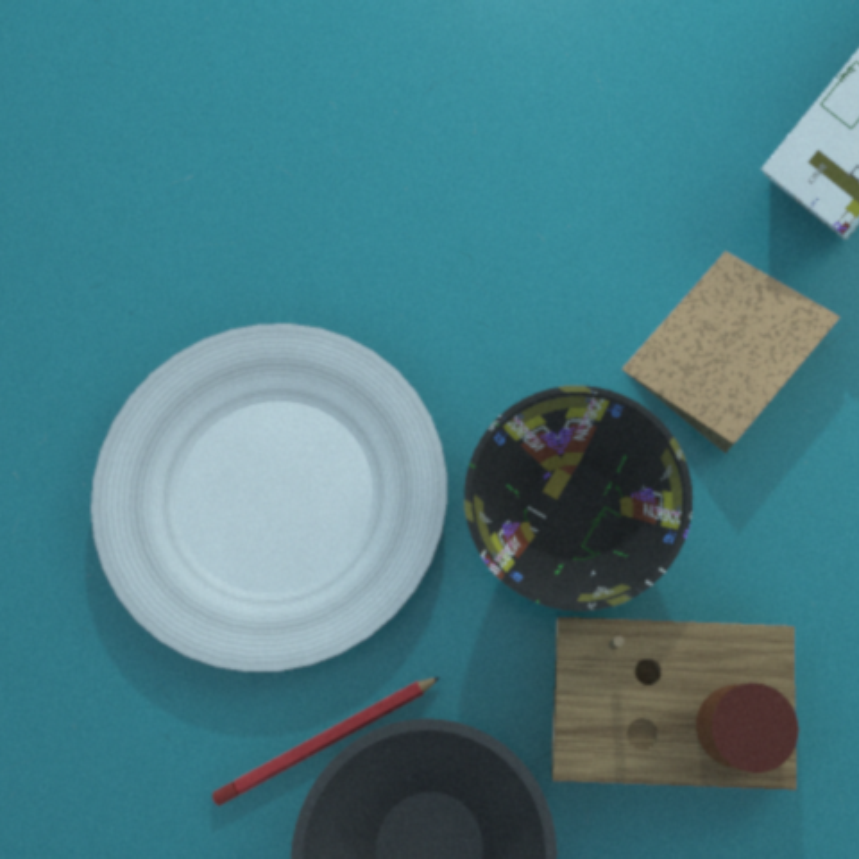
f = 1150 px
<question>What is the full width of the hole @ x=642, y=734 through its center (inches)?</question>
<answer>0.5</answer>
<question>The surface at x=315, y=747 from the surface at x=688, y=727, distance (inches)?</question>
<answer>6.7</answer>
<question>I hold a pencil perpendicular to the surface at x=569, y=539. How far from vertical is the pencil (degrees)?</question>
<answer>0</answer>
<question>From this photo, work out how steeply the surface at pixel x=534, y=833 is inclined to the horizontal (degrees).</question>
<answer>49</answer>
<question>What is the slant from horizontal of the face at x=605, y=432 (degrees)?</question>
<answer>57</answer>
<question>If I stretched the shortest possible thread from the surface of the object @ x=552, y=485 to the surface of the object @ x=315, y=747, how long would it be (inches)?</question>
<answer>2.6</answer>
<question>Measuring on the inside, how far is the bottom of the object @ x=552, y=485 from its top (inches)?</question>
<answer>1.6</answer>
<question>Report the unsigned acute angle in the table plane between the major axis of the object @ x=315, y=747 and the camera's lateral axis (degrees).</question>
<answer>27</answer>
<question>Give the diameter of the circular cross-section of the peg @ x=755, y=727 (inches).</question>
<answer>1.4</answer>
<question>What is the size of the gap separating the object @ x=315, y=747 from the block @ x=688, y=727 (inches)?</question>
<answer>2.1</answer>
